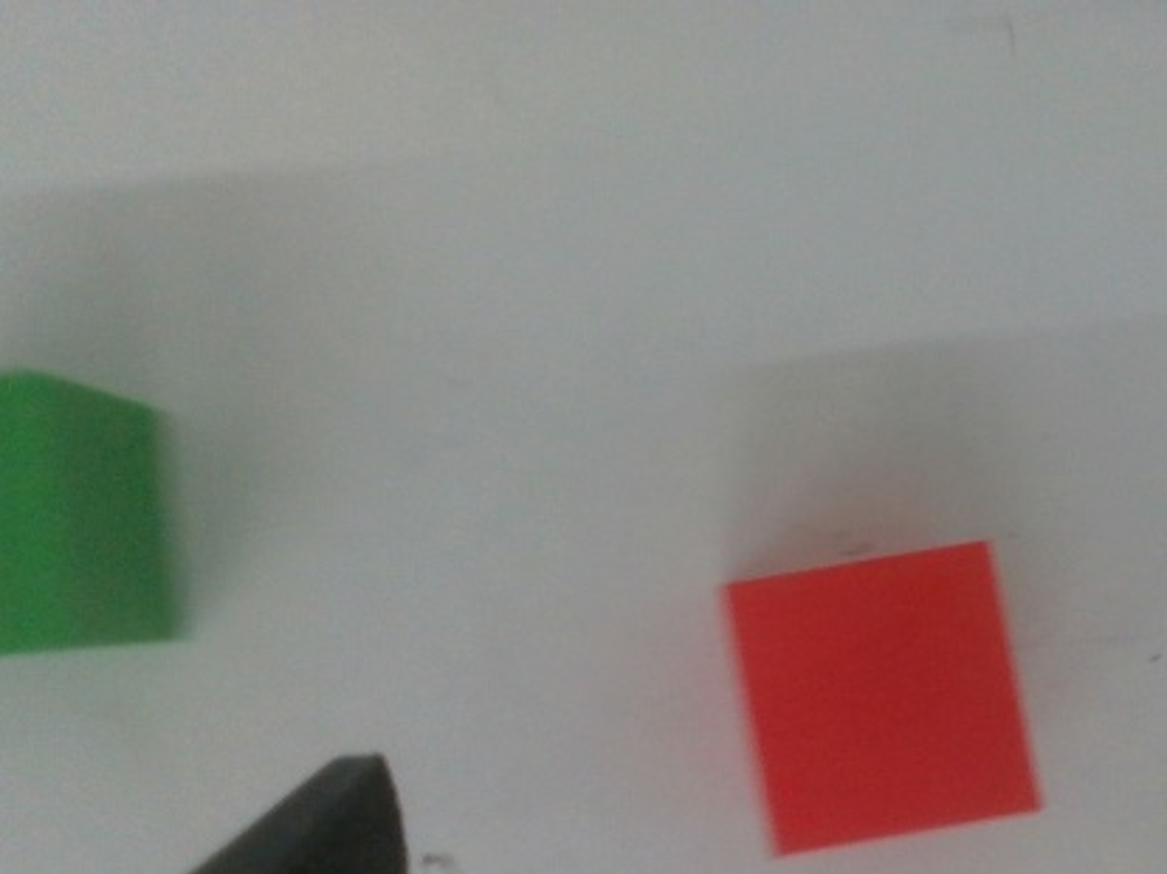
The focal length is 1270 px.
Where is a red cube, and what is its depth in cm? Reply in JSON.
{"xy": [880, 694], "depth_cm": 22.4}
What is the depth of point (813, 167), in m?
0.286
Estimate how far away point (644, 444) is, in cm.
27.7
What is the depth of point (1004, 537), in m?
0.280
